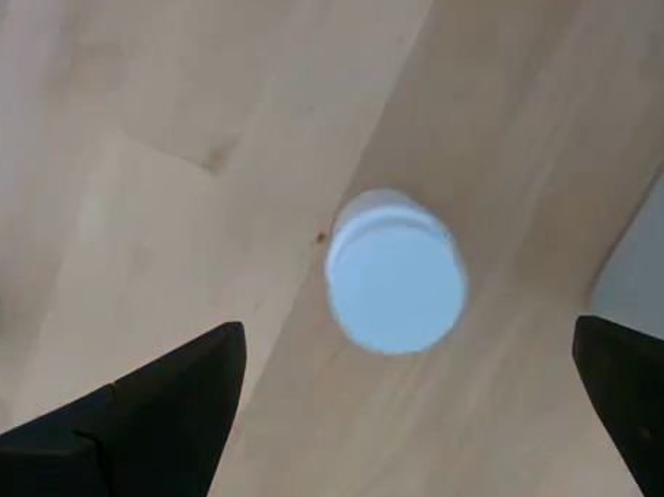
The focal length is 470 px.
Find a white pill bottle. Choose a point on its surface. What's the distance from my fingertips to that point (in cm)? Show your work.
Where the fingertips would meet: pixel (407, 333), depth ≈ 11.0 cm
White pill bottle: pixel (397, 270), depth ≈ 12.1 cm
Forward = object depth − fingertip depth = 12.1 − 11.0 = 1.1 cm
Right of the fingertips ≈ -0.2 cm
Down from the fingertips ≈ -1.4 cm
Straight-line distance = √(forward² + right² + down²) = √(1.1² + (-0.2)² + (-1.4)²) = 1.8 cm
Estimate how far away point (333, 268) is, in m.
0.122
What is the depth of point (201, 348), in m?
0.089
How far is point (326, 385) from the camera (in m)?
0.205
